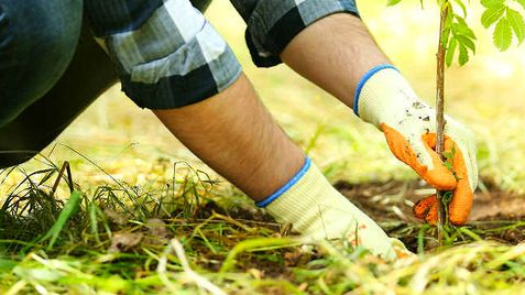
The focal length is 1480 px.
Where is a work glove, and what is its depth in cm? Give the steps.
Pixel: (419, 137)
Edges: (365, 74), (472, 201)
Size in pixels = √((472 − 365)² + (201 − 74)²) = 166 px
Actual size ≈ 17.6 cm
Distance = focal length × actual size ÷ size in pixels = 1480 × 17.6 ÷ 166 = 156.9 cm
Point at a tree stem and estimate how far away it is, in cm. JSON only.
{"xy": [443, 50], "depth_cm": 151.4}
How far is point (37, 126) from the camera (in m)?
1.735
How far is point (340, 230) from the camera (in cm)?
150.5
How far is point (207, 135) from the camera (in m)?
1.469
